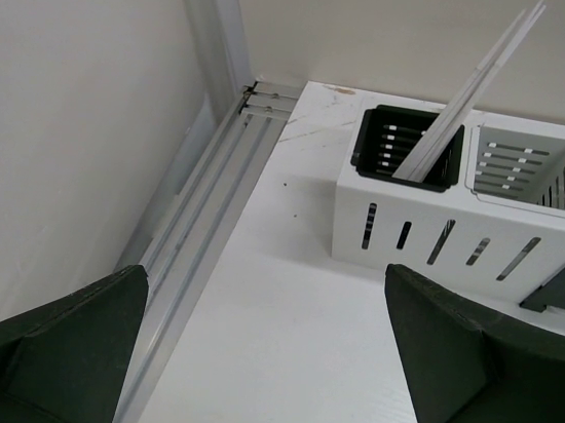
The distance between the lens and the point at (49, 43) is 354 mm.
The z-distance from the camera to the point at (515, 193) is 394 mm.
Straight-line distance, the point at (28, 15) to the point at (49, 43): 28 mm.
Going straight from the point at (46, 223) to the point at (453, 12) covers 485 mm.
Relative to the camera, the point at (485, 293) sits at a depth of 384 mm.
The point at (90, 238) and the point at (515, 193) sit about 453 mm from each other.
